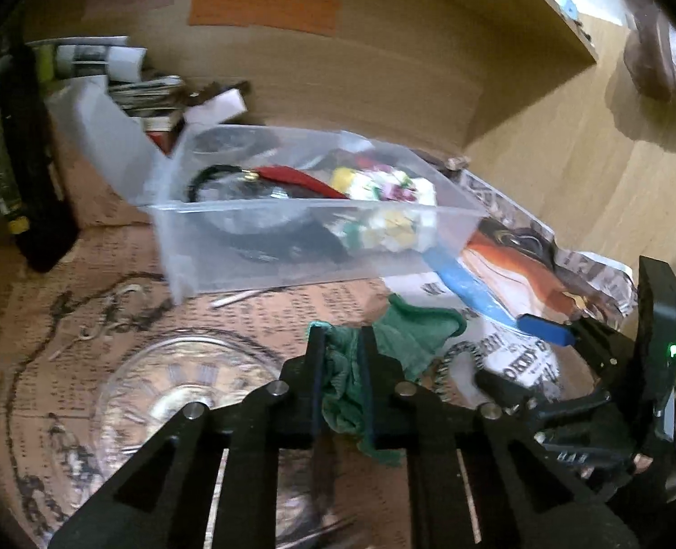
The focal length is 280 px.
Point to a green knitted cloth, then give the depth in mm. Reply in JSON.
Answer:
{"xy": [415, 331], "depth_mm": 153}

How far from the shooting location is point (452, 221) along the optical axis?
21.2 centimetres

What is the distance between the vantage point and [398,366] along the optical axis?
92 mm

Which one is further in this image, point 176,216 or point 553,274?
point 553,274

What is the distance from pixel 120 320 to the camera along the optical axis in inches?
5.65

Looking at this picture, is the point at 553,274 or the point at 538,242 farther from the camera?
the point at 538,242

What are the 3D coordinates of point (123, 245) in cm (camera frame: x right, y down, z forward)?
(-18.9, -2.3, 19.0)

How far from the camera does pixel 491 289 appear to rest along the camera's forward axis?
0.834ft

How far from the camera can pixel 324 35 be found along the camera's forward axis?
0.284m

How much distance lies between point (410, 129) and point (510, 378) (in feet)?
1.421

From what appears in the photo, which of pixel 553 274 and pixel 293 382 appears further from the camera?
pixel 553 274

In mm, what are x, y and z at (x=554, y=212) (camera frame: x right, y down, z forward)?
(338, -95, 328)

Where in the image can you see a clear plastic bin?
(298, 263)

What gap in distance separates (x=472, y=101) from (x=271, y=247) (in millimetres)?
505

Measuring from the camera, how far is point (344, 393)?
0.380 feet

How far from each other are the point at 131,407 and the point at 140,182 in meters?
0.223

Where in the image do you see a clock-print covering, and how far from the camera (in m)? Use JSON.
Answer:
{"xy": [176, 389], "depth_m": 0.125}

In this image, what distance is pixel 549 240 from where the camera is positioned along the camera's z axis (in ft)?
1.133

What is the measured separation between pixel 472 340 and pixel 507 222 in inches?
12.65

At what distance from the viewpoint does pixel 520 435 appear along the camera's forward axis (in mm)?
52
